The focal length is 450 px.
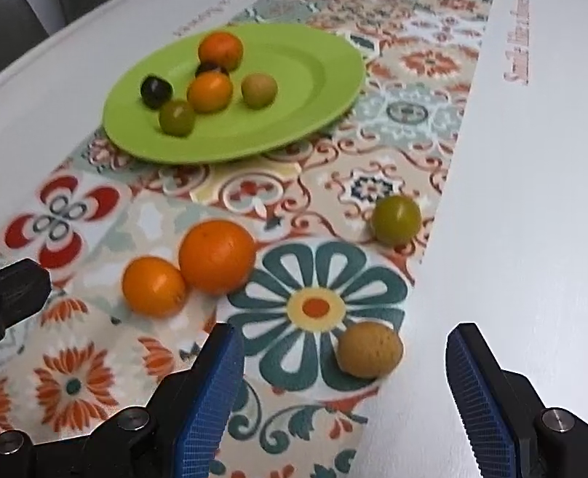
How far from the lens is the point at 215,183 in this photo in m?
0.29

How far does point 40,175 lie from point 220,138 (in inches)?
6.34

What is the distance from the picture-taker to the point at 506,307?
210 millimetres

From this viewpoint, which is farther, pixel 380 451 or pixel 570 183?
pixel 570 183

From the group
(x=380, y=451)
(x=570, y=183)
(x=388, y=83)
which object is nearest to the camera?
(x=380, y=451)

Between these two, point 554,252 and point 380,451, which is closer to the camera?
point 380,451

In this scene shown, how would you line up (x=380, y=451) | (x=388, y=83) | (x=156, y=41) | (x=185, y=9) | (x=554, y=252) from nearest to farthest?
1. (x=380, y=451)
2. (x=554, y=252)
3. (x=388, y=83)
4. (x=156, y=41)
5. (x=185, y=9)

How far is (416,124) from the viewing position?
0.32 m

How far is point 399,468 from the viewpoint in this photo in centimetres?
16.8

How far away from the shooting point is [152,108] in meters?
0.35

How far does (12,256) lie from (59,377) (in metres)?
0.11

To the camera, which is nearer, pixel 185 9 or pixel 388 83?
pixel 388 83

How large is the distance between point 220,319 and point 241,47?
25.8cm

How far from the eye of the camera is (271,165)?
0.30 metres

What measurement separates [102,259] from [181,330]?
0.258ft

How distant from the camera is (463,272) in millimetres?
228

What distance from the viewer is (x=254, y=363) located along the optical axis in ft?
0.68

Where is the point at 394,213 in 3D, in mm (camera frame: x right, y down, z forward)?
(53, -13, 232)

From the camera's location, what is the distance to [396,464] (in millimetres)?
169

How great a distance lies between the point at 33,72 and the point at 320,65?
38.7cm

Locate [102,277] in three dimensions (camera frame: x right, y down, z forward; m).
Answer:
(-0.115, 0.024, 0.252)

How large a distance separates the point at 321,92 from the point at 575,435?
1.007 ft

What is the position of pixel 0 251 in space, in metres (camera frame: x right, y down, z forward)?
(-0.214, 0.013, 0.276)
